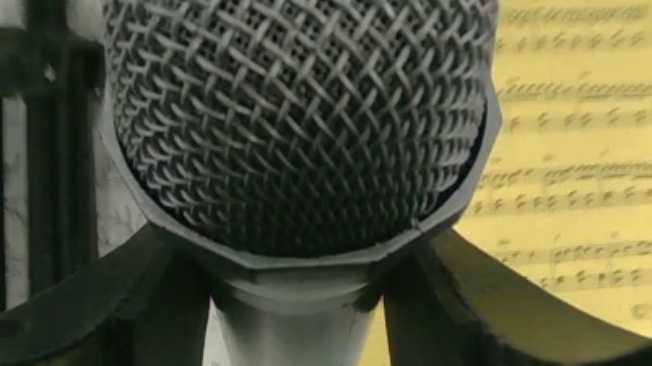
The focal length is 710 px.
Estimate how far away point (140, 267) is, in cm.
9.5
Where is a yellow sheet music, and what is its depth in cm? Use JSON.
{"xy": [584, 205], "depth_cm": 36.9}
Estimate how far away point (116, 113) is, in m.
0.09
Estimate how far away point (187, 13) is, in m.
0.07
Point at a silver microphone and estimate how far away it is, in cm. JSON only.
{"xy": [301, 113], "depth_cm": 7.6}
